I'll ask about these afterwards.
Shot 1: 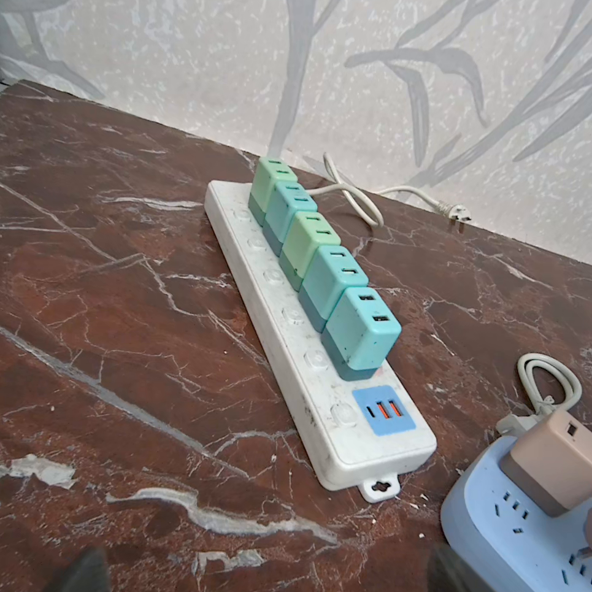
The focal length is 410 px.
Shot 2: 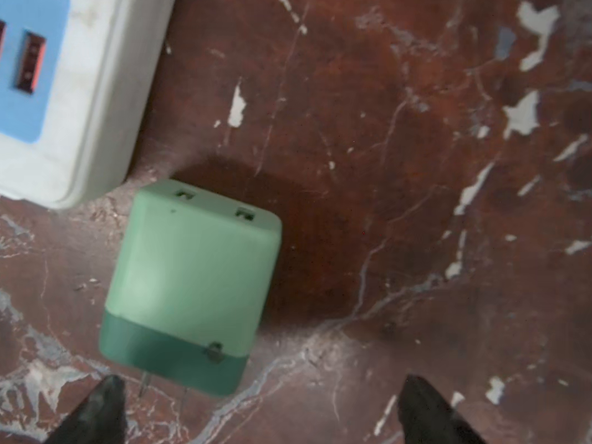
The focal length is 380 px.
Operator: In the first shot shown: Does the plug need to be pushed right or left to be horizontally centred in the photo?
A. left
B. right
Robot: A.
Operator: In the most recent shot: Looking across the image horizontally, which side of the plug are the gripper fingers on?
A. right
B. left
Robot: A.
